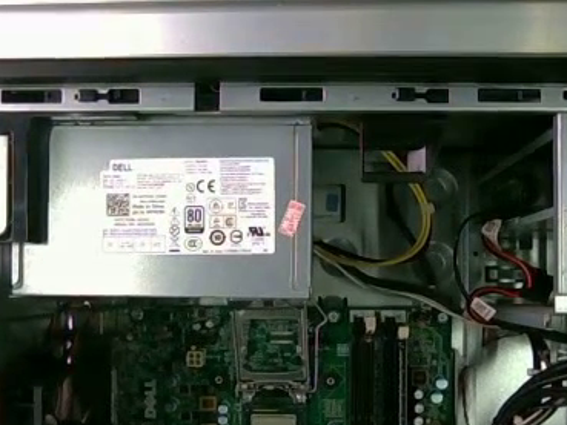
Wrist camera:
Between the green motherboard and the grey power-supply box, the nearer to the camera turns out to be the grey power-supply box.
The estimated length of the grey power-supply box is 116 mm.
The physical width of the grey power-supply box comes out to 78 mm.
